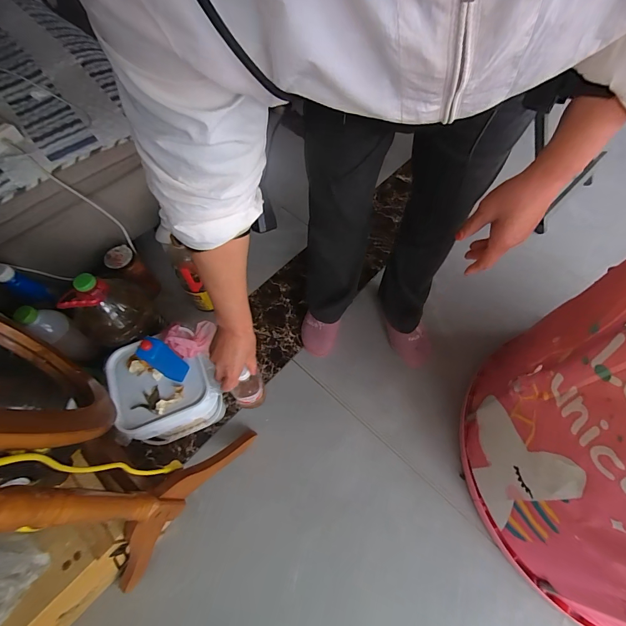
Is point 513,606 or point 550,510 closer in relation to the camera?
point 550,510

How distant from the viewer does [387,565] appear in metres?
0.766

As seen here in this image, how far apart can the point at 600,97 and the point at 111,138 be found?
903 millimetres

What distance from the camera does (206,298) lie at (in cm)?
92.7

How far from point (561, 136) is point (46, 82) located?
1.067 meters

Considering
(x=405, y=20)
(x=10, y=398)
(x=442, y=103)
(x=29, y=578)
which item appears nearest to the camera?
(x=405, y=20)

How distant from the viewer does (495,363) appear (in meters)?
0.856

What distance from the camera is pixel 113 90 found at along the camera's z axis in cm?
83.4

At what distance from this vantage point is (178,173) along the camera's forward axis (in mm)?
311

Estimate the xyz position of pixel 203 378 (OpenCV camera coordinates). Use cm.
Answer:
(-23.3, 14.0, 74.0)

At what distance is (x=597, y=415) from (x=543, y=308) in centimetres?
71.1

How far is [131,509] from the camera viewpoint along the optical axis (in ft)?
1.673

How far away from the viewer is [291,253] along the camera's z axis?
1112mm

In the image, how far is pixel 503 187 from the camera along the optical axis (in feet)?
1.282

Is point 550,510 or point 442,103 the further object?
point 550,510

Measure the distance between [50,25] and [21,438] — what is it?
1183mm

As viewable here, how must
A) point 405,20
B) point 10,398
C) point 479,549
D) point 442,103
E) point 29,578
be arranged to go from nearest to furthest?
point 405,20 < point 442,103 < point 29,578 < point 10,398 < point 479,549

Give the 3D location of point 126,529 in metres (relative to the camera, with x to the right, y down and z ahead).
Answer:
(-0.324, 0.376, 0.600)

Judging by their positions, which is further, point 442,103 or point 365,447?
point 365,447

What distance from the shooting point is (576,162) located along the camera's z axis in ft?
1.125

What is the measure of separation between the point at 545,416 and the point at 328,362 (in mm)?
516

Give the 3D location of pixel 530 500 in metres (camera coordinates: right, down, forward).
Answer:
(0.371, 0.319, 0.589)

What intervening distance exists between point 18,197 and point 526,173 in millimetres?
933
